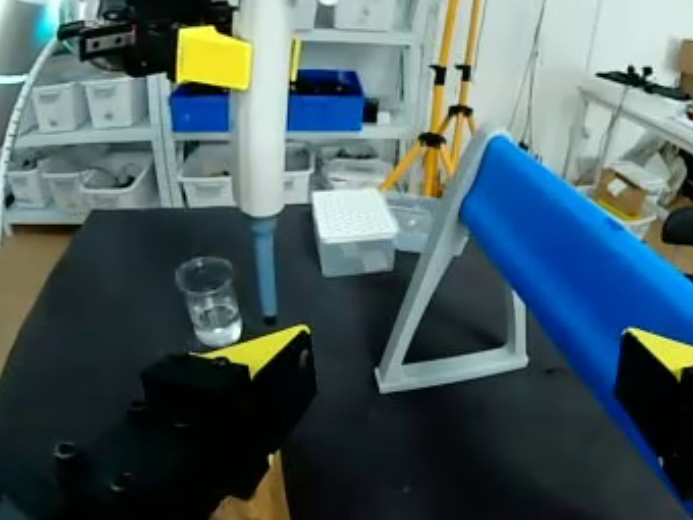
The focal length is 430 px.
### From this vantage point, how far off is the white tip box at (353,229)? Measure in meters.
The camera is 0.573 meters from the white tip box at (353,229).

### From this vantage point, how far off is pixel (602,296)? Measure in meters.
The camera is 0.171 meters from pixel (602,296).

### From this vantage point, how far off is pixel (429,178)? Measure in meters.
The camera is 1.841 meters from pixel (429,178).

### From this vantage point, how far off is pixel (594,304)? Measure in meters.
The camera is 0.175 meters from pixel (594,304).

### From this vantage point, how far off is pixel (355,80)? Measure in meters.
The camera is 1.993 meters from pixel (355,80).

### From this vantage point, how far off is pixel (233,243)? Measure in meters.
The camera is 0.651 meters from pixel (233,243).

